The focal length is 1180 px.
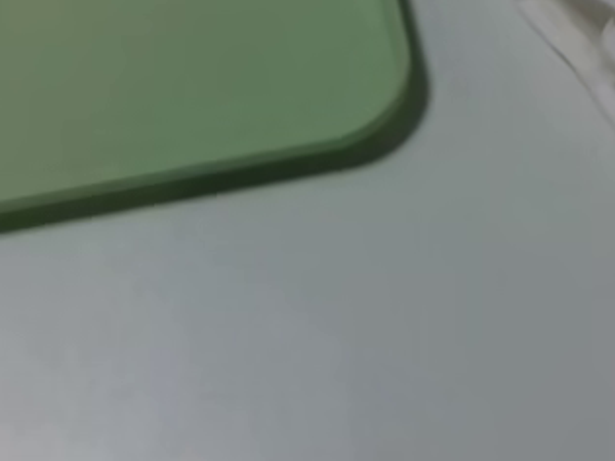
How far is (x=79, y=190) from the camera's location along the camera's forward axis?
0.390 metres

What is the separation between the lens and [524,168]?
38.3cm

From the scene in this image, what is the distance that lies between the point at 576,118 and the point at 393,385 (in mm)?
112

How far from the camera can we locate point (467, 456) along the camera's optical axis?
34.2cm

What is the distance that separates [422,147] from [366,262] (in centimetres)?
4.6

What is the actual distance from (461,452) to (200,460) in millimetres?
76

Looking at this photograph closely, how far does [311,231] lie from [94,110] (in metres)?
0.089

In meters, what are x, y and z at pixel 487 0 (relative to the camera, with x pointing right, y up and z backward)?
(0.064, 0.082, -0.417)

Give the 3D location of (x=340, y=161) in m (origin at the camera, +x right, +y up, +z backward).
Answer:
(0.011, 0.023, -0.391)

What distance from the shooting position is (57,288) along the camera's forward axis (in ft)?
1.249

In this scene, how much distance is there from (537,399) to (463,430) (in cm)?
2.4

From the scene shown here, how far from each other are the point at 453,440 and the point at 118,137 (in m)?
0.152

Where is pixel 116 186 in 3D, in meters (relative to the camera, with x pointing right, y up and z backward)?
(-0.062, 0.014, -0.389)

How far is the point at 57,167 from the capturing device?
0.399 meters

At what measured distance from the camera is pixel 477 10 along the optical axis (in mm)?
415

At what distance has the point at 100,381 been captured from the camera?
0.365 metres

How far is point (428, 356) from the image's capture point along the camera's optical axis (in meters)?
0.357

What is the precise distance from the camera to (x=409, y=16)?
16.41 inches
